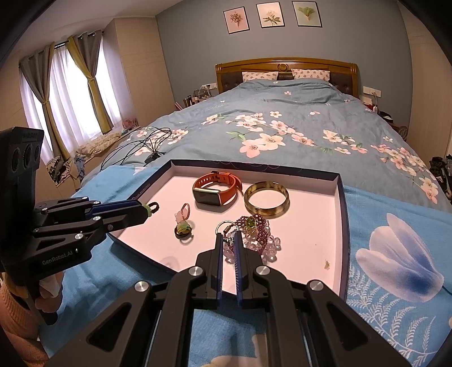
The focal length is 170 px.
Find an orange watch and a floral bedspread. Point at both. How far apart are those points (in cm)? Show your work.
Orange watch: at (211, 196), depth: about 23.5 cm
Floral bedspread: at (303, 124), depth: about 70.2 cm
Offset across the image: about 50.4 cm
Depth offset = 70.2 - 23.5 = 46.7 cm
Distance = sqrt(offset across the image^2 + depth offset^2) = sqrt(50.4^2 + 46.7^2) = 68.7 cm
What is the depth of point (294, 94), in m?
1.31
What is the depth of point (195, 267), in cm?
8.1
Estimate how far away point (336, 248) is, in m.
0.16
